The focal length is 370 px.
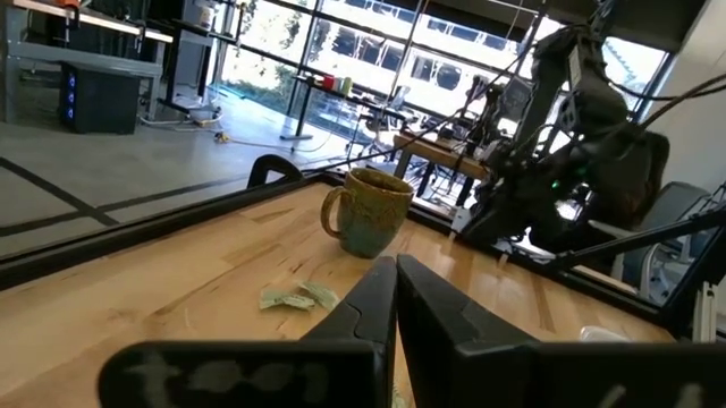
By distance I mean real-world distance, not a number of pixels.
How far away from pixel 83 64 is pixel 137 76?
38.2 centimetres

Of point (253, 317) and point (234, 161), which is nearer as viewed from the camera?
point (253, 317)

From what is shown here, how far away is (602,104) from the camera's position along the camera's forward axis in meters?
0.465

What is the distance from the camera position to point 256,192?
2.023ft

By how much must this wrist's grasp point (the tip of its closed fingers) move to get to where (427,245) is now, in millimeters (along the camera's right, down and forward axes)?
(102, 49, 559)

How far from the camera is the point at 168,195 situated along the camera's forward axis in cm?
252.1

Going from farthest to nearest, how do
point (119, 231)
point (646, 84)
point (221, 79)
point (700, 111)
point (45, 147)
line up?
point (221, 79) → point (646, 84) → point (700, 111) → point (45, 147) → point (119, 231)

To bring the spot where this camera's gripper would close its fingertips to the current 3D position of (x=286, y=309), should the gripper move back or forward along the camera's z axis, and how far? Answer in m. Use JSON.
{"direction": "forward", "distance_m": 0.269}

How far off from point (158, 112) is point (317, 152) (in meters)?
1.795

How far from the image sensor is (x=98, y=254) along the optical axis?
35.9 cm

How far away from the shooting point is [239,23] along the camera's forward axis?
14.887 feet

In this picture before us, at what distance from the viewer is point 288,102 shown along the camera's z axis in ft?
15.329

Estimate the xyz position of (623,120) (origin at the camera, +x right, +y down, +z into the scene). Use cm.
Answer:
(32.4, -11.0, 45.7)

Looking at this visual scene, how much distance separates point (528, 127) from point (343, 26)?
4.157 m

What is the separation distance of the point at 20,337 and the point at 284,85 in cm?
473.6

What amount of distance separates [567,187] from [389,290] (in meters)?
0.495

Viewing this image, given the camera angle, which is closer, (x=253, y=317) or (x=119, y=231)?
(x=253, y=317)

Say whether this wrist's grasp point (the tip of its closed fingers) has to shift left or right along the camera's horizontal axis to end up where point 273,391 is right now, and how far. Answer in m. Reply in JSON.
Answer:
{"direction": "left", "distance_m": 0.019}

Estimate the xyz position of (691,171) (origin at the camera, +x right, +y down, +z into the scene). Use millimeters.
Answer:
(3102, -346, 3458)

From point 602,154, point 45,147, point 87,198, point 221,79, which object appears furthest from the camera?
point 221,79

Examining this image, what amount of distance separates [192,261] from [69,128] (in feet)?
11.563

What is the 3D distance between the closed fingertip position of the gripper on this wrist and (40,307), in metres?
0.326

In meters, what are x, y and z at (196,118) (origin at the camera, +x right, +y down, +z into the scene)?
(-1.953, -1.039, 4.237)

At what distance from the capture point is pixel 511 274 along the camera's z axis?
66.9cm

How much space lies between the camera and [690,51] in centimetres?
352.6

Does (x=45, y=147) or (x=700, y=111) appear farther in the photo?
(x=700, y=111)

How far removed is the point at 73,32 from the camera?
308.2cm
